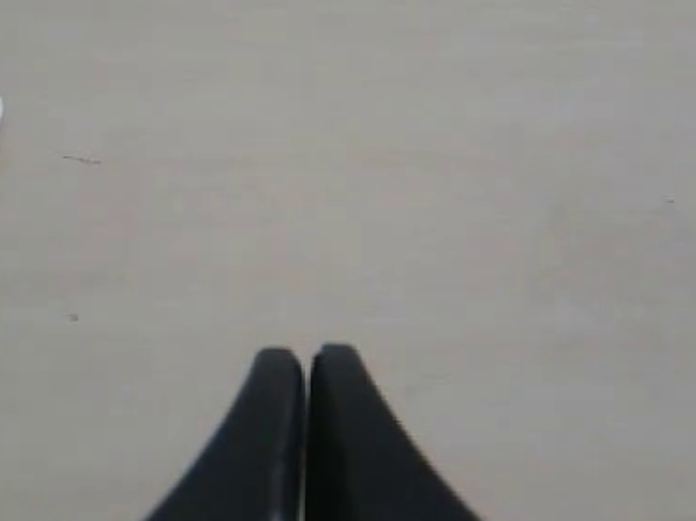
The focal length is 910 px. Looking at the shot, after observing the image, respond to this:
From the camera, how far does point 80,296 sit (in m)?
0.391

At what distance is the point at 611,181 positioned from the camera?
45.5cm

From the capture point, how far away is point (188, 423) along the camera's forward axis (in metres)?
0.340

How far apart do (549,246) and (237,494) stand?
34.9cm

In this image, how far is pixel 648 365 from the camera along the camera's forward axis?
363 mm

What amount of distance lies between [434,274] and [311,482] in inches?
11.97

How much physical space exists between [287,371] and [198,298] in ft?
0.936

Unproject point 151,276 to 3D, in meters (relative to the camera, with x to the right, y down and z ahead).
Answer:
(-0.086, 0.007, 0.401)

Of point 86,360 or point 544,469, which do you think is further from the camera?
point 86,360

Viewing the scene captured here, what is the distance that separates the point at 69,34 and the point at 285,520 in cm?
55.3

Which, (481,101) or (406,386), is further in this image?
(481,101)

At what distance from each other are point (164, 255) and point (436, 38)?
0.255 metres

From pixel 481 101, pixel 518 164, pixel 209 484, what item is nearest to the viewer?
pixel 209 484

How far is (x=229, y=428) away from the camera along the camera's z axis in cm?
9.5

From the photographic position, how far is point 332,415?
9.9 cm

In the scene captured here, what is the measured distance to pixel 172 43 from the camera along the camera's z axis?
22.38 inches

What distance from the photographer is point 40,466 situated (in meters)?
0.327

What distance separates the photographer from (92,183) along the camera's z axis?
1.489ft

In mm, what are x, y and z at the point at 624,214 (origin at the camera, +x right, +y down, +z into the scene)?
(129, -22, 434)

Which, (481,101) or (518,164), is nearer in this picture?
(518,164)

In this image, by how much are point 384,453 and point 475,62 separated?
48.2cm

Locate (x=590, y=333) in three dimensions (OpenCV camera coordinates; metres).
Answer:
(0.097, 0.029, 0.376)

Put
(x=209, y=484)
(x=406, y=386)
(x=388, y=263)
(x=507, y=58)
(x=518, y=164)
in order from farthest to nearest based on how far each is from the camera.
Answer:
(x=507, y=58) → (x=518, y=164) → (x=388, y=263) → (x=406, y=386) → (x=209, y=484)
